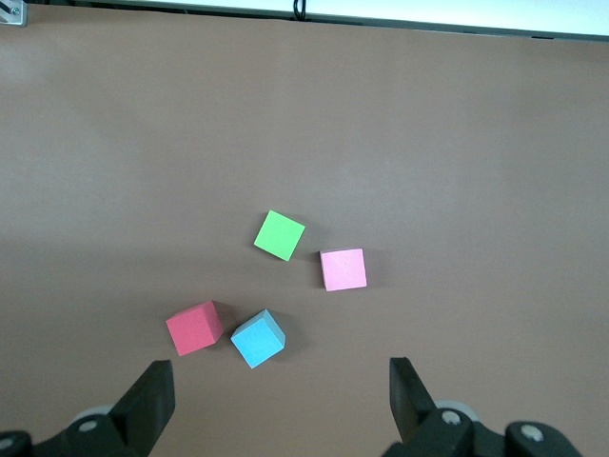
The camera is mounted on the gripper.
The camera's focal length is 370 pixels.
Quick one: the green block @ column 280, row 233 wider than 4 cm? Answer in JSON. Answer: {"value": true}
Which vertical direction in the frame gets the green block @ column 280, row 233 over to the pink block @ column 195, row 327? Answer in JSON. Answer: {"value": "down"}
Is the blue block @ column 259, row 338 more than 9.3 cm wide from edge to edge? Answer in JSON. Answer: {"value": false}
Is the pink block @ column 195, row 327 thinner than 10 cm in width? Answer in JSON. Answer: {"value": true}
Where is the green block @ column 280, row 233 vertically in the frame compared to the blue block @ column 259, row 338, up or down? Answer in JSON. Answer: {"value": "up"}
